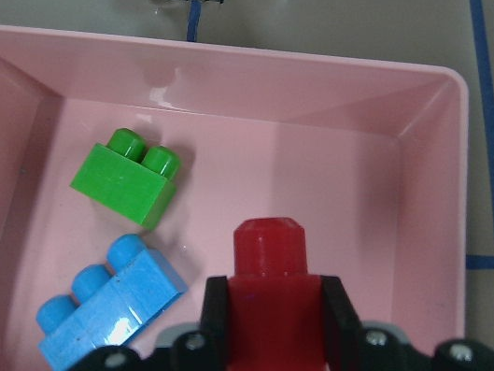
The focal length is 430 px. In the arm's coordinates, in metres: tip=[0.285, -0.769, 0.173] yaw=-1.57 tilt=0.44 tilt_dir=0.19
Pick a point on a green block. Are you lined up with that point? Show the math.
Green block: at (138, 189)
Spot straight below the gripper: (273, 306)
Gap right in the picture ≈ -0.100 m
Gap up in the picture ≈ 0.079 m
Picture right, in the arm's axes = (cos(yaw), sin(yaw)) = (cos(-1.57), sin(-1.57)) = (0.001, -1.000)
Picture up, in the arm's axes = (-sin(yaw), cos(yaw)) = (1.000, 0.001)
Move = gap right · picture right + gap up · picture up = -0.100 · (0.001, -1.000) + 0.079 · (1.000, 0.001) = (0.079, 0.100) m
Target = tip + move = (0.285, -0.769) + (0.079, 0.100) = (0.364, -0.669) m
Distance to move = √(0.079² + 0.100²) = 0.127 m
Lined up (within 0.02 m)? 0.127 ≥ 0.02, so no
